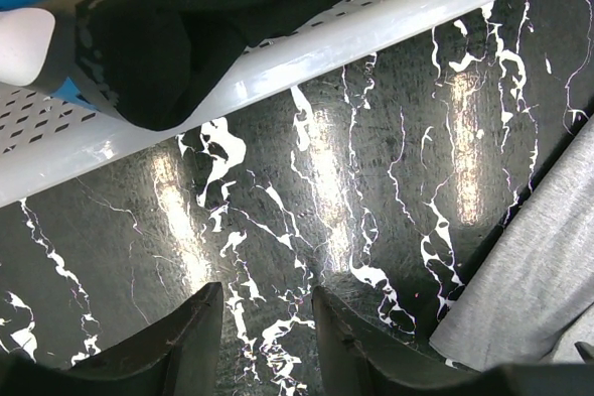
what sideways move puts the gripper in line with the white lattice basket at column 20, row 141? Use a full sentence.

The lateral shift required before the jaws line up with the white lattice basket at column 20, row 141 is 3.6 in left.

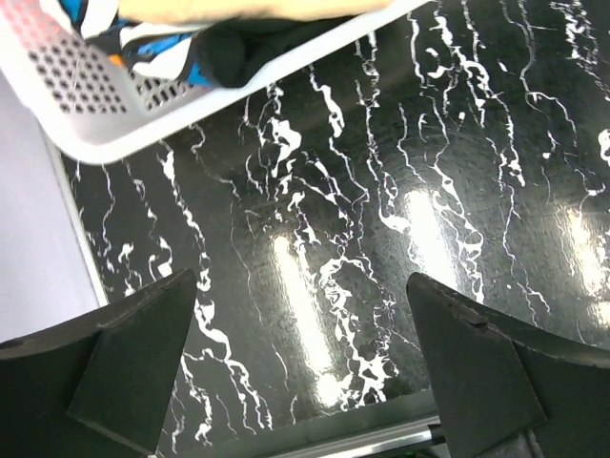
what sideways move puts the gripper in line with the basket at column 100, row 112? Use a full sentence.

The lateral shift required before the jaws line up with the basket at column 100, row 112 is 7.1 in left.

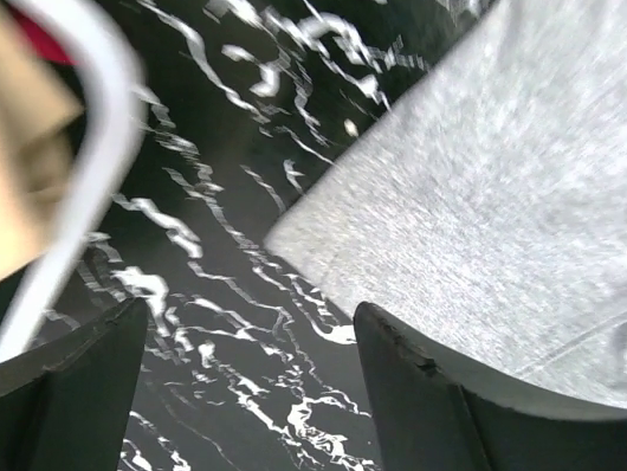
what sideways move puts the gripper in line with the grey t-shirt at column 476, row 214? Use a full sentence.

The lateral shift required before the jaws line up with the grey t-shirt at column 476, row 214 is 4.3 in right.

